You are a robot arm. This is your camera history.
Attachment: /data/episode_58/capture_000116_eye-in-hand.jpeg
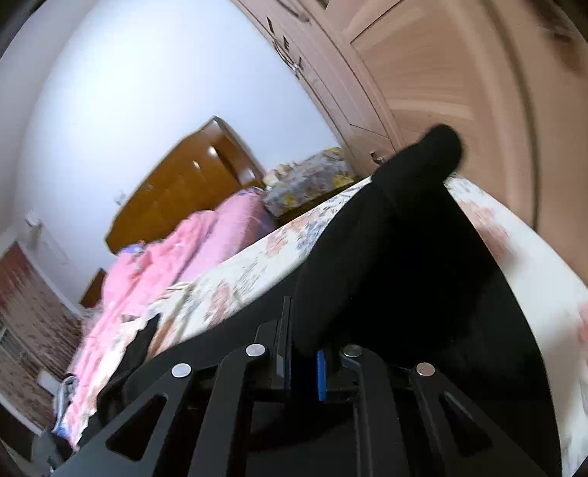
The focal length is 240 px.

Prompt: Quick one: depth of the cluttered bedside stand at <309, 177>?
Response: roughly 1.359 metres

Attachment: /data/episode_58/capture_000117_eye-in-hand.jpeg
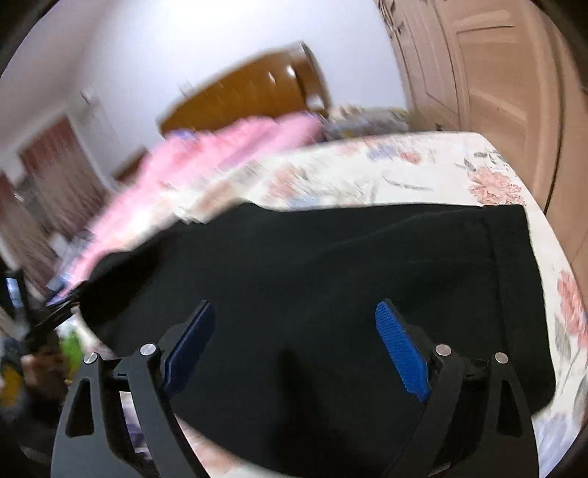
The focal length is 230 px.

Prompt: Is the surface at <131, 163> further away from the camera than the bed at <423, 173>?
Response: yes

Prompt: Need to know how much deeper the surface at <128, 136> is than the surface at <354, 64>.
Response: roughly 1.098 metres

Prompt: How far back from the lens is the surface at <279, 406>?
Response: roughly 0.133 metres

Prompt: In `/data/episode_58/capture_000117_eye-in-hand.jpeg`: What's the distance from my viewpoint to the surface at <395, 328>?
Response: roughly 0.087 metres

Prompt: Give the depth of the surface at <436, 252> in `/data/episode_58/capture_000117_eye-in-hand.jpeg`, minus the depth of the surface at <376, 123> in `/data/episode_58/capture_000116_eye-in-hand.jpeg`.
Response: -0.340 metres

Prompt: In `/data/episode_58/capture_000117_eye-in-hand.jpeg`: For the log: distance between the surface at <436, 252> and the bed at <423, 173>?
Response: roughly 0.190 metres

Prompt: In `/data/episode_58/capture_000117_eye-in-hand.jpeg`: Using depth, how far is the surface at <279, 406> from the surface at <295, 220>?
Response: roughly 0.199 metres

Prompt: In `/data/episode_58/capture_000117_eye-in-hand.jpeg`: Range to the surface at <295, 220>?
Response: roughly 0.270 metres

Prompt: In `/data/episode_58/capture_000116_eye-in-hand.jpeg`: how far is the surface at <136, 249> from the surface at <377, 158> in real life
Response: roughly 1.934 metres

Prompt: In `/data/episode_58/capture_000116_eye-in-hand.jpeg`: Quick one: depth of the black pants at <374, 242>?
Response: roughly 0.086 metres

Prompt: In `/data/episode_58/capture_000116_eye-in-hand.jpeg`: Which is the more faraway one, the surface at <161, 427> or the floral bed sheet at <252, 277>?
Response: the floral bed sheet at <252, 277>

